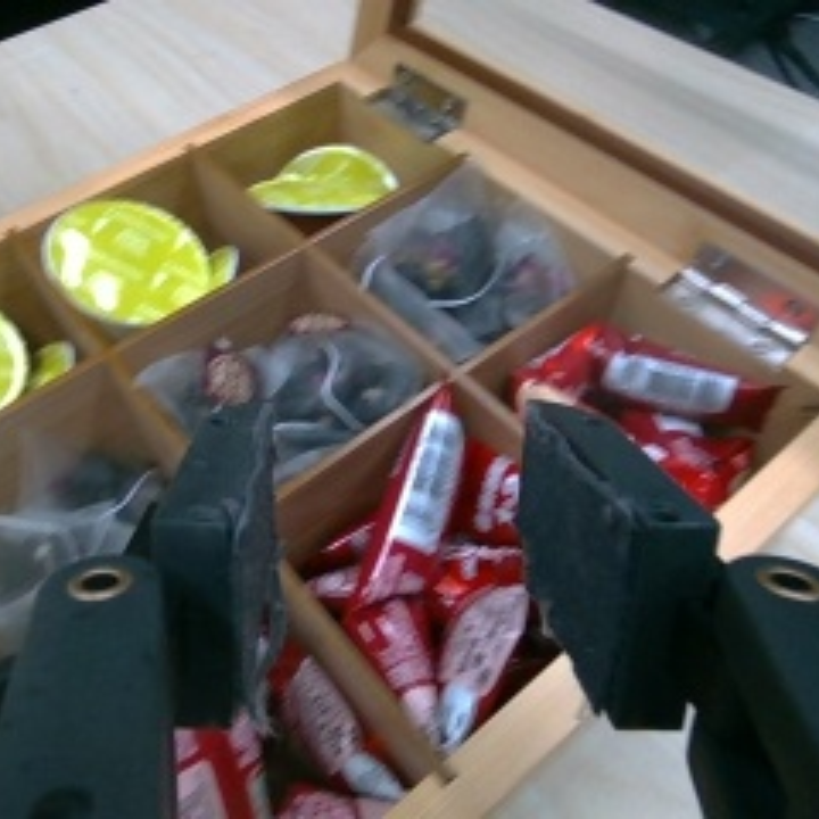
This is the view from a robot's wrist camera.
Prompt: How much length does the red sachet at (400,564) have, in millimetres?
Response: Around 54 mm

